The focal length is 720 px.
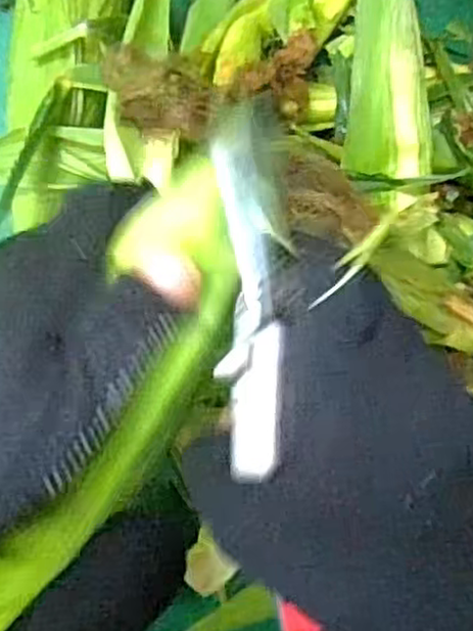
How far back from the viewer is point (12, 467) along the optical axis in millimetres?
205

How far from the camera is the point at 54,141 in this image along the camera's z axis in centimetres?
42.2

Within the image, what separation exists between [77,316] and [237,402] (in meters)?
0.06

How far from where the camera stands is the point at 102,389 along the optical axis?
0.21m

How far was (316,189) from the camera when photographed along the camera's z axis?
34.3cm

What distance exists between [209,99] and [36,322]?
0.18 metres

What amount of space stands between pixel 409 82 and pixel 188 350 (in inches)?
8.52

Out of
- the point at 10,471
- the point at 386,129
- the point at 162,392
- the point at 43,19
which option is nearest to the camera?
the point at 10,471

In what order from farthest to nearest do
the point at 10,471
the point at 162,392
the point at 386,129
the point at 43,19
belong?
the point at 43,19 → the point at 386,129 → the point at 162,392 → the point at 10,471

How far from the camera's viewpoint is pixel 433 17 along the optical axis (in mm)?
499

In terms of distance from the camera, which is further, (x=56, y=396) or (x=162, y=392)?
(x=162, y=392)

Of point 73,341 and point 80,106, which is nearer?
point 73,341

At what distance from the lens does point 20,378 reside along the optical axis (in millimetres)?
204

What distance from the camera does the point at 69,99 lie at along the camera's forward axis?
41.5cm

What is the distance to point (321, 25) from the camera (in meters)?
0.45

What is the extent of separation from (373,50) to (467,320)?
0.16m

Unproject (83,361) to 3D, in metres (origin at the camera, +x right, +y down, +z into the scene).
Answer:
(-0.043, 0.013, 0.207)

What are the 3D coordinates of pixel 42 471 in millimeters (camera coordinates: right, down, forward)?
(-55, 45, 211)

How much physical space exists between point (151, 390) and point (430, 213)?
199 millimetres

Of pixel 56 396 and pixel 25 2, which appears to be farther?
pixel 25 2

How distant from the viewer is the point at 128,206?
9.26 inches

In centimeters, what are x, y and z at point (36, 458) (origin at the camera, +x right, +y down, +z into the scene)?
(-5.6, 4.0, 20.8)

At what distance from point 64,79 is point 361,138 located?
171 millimetres
